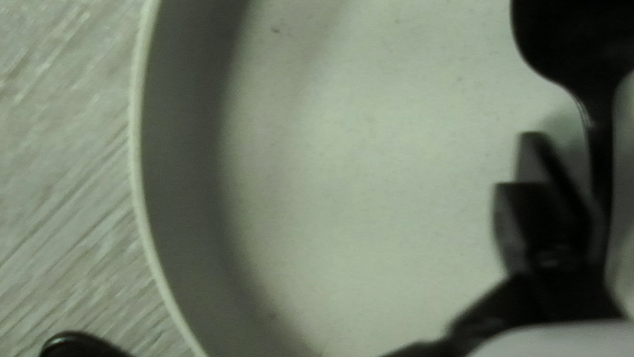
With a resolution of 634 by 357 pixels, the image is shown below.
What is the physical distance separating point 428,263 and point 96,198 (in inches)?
3.75

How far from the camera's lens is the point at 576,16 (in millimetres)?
141

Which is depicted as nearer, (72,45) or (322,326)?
(72,45)

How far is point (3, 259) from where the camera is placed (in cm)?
18.9

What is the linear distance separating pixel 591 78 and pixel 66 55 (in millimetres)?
127

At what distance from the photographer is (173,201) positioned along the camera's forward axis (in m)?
0.157

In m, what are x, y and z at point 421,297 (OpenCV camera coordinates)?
(0.032, 0.036, 0.192)

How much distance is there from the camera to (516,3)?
0.141m

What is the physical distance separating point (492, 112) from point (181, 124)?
77 mm

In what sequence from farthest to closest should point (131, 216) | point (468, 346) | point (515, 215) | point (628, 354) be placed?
point (131, 216)
point (515, 215)
point (468, 346)
point (628, 354)

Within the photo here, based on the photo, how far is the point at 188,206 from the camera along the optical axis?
0.534ft

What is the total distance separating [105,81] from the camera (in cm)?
16.0

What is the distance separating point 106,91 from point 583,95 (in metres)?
0.118

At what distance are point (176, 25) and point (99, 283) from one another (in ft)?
0.307

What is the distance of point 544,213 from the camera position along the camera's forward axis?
0.131m

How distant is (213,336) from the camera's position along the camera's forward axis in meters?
0.175

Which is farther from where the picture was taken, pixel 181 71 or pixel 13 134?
pixel 13 134

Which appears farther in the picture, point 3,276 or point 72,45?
point 3,276

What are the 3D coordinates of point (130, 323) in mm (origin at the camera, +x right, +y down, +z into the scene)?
(-57, 45, 201)

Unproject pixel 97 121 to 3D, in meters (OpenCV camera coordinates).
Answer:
(-0.055, -0.014, 0.166)

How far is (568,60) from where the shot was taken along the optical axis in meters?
0.147

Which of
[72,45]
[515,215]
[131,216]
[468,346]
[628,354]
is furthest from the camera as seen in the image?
[131,216]

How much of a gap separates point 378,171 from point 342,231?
0.84 inches
